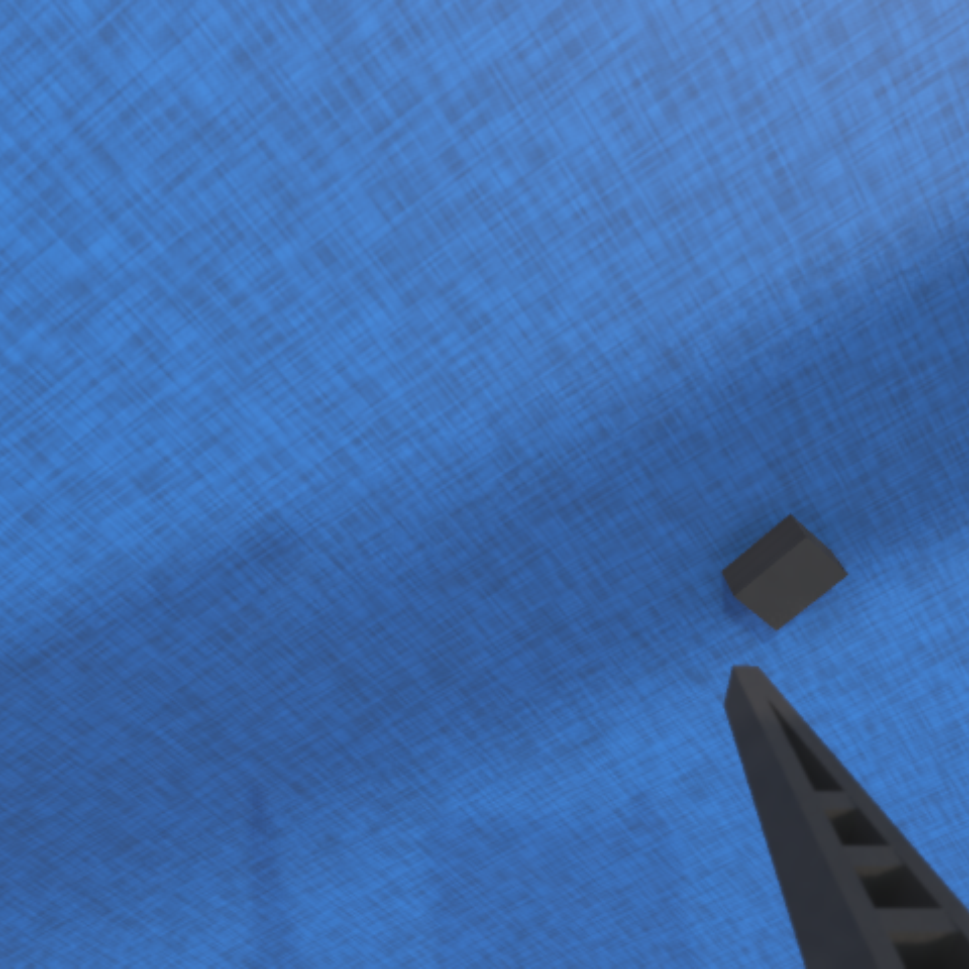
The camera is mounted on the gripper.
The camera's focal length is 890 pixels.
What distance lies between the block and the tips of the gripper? Approx. 14.7 cm.
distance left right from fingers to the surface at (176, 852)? 7.2 cm to the left.
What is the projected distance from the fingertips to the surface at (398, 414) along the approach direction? Approx. 10.6 cm.
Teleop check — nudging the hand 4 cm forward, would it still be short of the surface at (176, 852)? Yes.
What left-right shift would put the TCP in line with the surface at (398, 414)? 0.3 cm to the right.
